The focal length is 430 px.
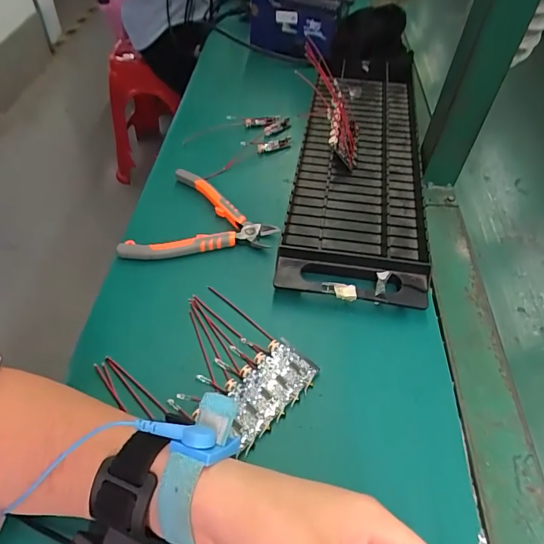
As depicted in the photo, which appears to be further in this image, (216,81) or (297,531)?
(216,81)

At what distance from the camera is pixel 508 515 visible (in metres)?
0.276

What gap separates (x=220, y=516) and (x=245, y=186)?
1.311 feet

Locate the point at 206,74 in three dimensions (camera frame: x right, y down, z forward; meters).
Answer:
(-0.096, -0.289, 0.623)

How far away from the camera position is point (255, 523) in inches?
7.05

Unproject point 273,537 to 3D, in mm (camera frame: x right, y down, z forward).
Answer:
(1, 109, 174)

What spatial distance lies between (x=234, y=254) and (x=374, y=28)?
0.377 m

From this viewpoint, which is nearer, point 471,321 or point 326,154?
point 471,321

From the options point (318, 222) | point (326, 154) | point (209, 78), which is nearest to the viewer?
point (318, 222)

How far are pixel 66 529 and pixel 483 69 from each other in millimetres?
466

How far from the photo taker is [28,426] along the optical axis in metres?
0.246

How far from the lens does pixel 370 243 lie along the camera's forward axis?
0.421 metres

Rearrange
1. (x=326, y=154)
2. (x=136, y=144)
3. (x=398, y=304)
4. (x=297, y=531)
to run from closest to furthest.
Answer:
(x=297, y=531)
(x=398, y=304)
(x=326, y=154)
(x=136, y=144)

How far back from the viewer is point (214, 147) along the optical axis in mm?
526

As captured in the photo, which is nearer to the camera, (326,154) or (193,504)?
(193,504)

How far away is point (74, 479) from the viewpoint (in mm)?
225

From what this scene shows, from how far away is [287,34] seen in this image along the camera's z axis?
2.064ft

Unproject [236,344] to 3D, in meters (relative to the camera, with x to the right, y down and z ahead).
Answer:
(-0.029, 0.060, 0.350)

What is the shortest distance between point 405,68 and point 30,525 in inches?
27.23

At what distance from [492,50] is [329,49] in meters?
0.331

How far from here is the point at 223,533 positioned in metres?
0.182

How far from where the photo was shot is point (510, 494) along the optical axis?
0.284 metres

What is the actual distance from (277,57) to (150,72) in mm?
898
